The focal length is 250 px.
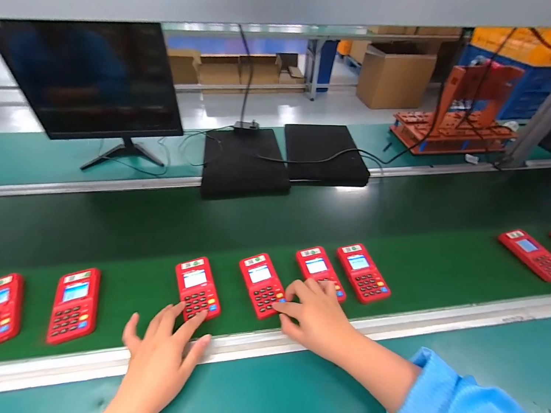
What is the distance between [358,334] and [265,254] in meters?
0.224

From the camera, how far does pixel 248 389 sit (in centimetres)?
41.6

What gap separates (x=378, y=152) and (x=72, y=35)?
1277mm

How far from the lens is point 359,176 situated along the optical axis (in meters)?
0.750

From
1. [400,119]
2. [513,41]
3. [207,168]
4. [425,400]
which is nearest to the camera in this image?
[425,400]

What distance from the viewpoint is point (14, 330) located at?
16.40 inches

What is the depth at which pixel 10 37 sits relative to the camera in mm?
913

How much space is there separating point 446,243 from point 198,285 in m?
1.019

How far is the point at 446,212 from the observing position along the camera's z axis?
1.031m

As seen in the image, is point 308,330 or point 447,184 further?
point 447,184

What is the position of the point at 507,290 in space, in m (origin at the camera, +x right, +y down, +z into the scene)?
(0.716, 0.257, 0.777)

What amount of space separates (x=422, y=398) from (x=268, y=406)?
0.773 feet

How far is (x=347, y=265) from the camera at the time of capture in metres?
0.528

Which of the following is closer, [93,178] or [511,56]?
[93,178]

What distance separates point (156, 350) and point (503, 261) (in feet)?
3.163

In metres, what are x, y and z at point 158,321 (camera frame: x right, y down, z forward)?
(-0.184, 0.180, 0.396)

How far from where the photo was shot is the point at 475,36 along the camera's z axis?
6.156 feet

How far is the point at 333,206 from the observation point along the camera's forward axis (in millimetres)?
745

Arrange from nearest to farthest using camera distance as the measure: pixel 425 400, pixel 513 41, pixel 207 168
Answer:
pixel 425 400
pixel 207 168
pixel 513 41

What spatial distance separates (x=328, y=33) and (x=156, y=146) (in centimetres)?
224.6

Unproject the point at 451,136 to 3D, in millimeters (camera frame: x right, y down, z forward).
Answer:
(578, -231, 827)

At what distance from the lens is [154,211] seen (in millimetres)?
705

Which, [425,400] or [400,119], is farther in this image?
[400,119]
